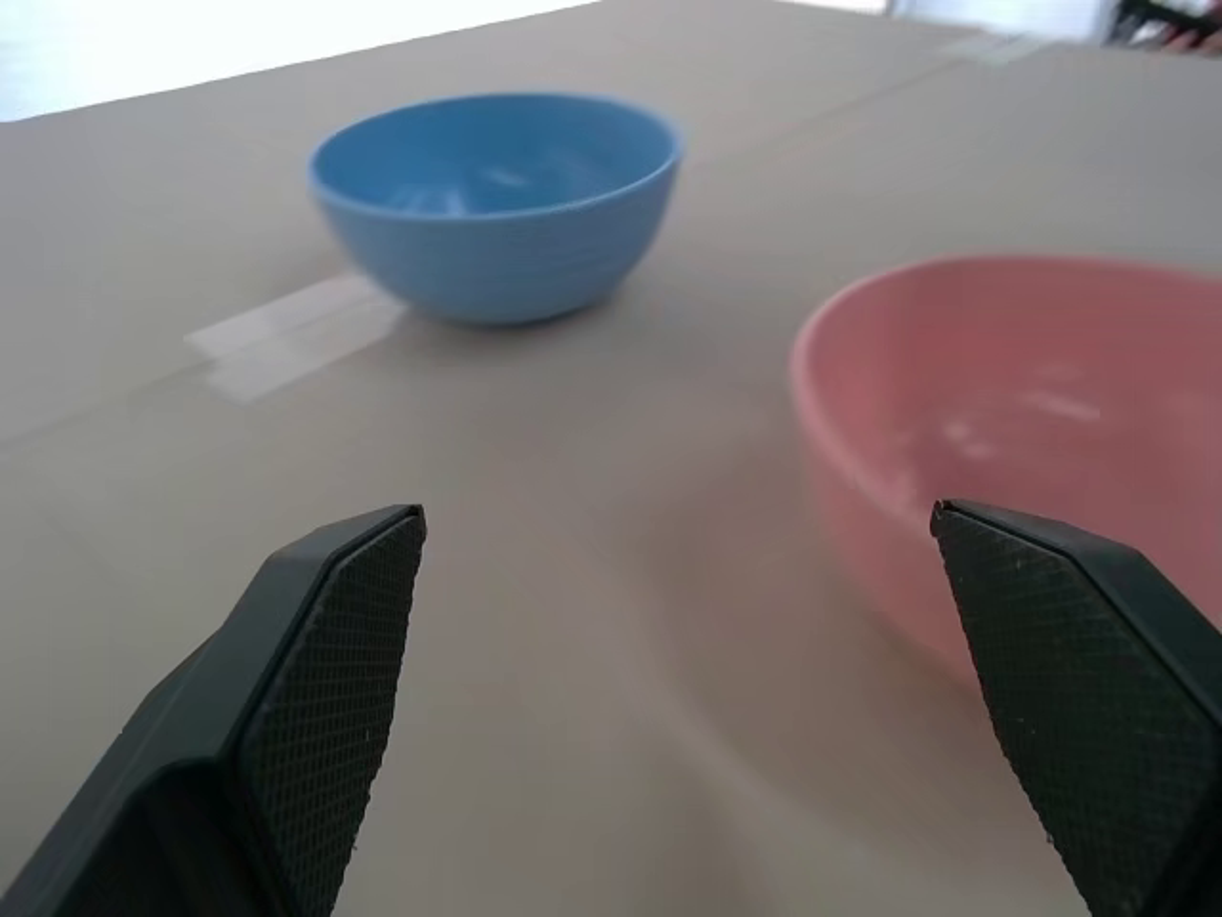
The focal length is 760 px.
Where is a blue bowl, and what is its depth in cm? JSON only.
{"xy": [520, 170], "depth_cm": 32.8}
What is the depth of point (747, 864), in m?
0.140
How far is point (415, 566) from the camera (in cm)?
9.9
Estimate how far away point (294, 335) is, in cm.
29.2
